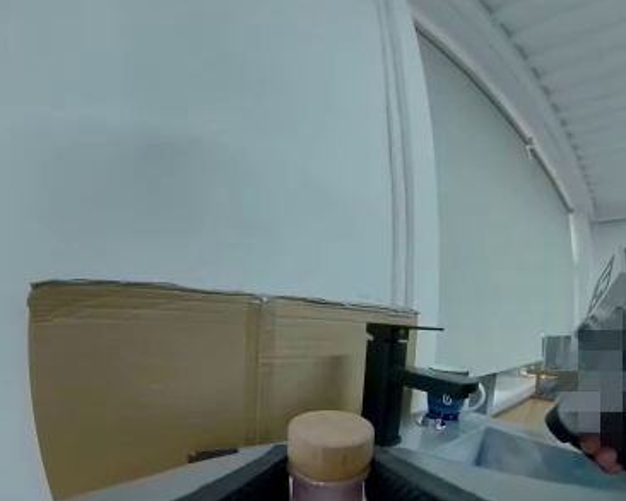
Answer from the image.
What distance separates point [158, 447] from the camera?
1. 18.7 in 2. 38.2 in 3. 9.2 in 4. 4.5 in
3. 9.2 in
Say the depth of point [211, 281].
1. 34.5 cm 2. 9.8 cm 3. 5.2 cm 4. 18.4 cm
1. 34.5 cm
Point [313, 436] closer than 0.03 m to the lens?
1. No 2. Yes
1. No
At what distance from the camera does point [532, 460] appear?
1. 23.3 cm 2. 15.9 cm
1. 23.3 cm
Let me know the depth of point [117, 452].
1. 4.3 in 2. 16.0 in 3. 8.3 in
3. 8.3 in
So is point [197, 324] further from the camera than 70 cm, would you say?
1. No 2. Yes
1. No
